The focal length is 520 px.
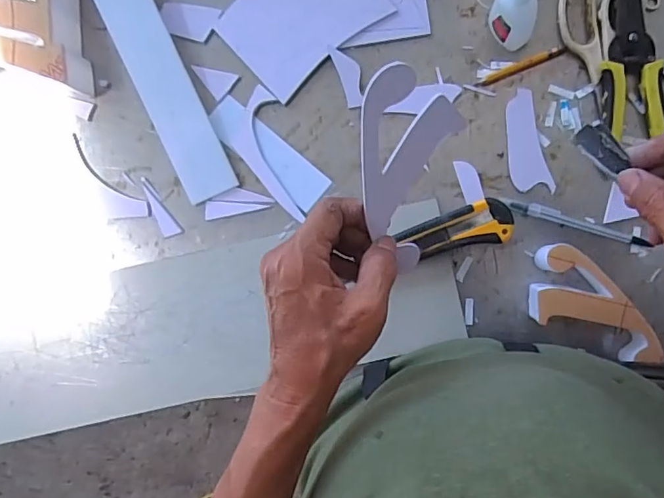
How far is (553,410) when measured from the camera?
0.28 metres

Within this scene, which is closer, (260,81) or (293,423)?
(293,423)

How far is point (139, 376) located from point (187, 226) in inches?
5.91

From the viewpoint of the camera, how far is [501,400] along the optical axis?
293 millimetres

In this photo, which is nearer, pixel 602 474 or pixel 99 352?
pixel 602 474

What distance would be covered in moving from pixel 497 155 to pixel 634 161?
0.17 metres

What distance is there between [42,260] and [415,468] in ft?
1.42

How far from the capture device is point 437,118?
0.33 meters

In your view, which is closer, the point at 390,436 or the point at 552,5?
the point at 390,436

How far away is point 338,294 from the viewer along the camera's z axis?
1.043 ft

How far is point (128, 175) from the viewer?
0.54 m

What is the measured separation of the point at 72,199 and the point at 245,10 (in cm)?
24.4

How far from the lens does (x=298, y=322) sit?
0.32 meters

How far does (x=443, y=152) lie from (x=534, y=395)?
26.2 cm

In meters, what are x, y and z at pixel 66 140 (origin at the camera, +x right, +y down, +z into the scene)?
(-0.247, -0.103, 0.548)

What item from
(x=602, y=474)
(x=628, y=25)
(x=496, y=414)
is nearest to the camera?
(x=602, y=474)

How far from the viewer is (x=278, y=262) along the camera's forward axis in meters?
0.32

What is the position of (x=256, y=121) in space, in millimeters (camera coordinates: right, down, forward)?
(-69, -122, 519)

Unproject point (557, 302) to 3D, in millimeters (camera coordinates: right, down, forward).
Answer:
(196, 46, 429)

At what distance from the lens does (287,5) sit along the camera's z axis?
516mm

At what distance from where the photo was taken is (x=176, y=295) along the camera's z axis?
52.8 cm

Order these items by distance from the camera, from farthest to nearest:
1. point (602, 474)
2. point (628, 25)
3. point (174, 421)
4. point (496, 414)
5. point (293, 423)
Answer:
point (174, 421), point (628, 25), point (293, 423), point (496, 414), point (602, 474)

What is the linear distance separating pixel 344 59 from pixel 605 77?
0.24 m
